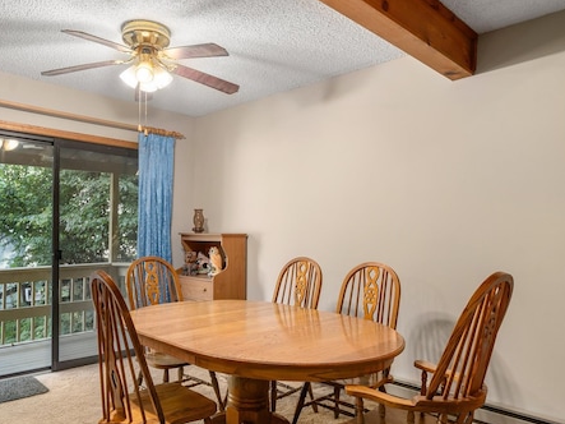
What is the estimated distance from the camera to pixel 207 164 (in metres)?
4.42

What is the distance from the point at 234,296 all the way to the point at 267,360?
2.36 metres

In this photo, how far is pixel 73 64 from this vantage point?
3.04m

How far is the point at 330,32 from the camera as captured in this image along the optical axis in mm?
2672

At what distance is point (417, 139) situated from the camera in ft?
9.71

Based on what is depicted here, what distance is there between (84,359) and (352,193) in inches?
106

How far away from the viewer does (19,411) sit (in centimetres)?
260

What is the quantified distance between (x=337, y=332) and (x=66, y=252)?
2.66 m

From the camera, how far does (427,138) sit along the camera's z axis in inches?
115

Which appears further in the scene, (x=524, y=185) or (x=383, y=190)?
(x=383, y=190)

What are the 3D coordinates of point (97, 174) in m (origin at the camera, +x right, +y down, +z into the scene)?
(-1.70, -0.35, 3.86)

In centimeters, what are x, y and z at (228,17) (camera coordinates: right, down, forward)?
(-30, -108, 244)

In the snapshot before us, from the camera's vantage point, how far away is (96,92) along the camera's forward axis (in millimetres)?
3730

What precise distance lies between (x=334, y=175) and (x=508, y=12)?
145cm

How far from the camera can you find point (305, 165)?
11.8 ft

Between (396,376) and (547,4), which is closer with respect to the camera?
(547,4)

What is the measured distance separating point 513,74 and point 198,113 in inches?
112

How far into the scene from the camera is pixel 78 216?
3713mm

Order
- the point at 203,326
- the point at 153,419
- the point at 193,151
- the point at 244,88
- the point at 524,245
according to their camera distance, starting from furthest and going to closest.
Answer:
1. the point at 193,151
2. the point at 244,88
3. the point at 524,245
4. the point at 203,326
5. the point at 153,419

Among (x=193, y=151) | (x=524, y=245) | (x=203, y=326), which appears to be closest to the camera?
(x=203, y=326)

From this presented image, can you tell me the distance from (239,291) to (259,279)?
0.22 m

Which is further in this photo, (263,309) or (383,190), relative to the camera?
(383,190)

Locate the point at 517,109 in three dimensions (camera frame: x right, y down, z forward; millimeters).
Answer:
(1312, -574, 2581)
